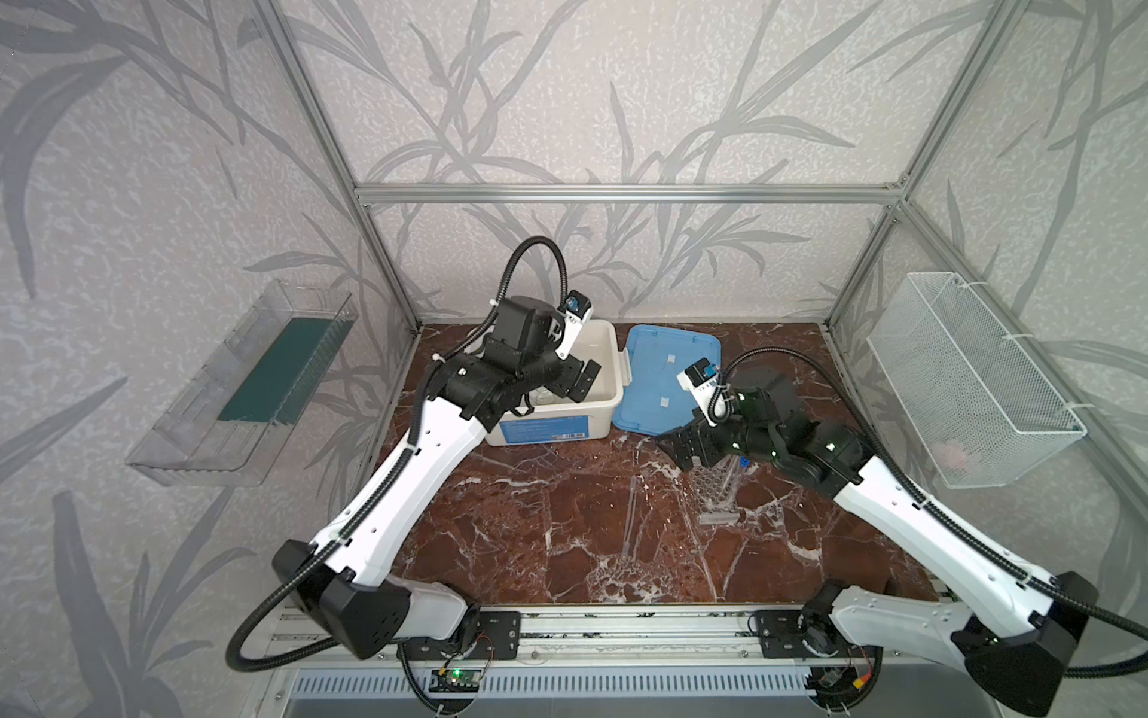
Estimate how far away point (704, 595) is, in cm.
79.7
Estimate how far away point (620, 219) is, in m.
1.04
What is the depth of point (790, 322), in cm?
125.5
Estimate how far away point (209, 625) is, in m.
0.64
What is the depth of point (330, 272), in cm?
92.1
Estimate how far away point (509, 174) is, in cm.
95.5
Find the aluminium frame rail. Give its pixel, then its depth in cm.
(365, 194), 95.5 cm
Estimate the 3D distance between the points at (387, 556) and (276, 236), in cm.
64.8
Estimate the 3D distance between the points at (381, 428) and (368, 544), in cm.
75.0
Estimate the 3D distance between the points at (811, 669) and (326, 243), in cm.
119.3
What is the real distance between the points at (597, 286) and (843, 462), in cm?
82.4
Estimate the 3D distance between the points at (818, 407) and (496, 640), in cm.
84.9
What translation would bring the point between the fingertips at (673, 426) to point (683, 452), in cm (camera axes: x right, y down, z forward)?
-0.2, 2.1, -10.2
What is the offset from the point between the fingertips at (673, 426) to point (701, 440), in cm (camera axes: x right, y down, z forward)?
2.3, 0.3, -10.6
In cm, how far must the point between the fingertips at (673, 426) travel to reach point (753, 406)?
20.3
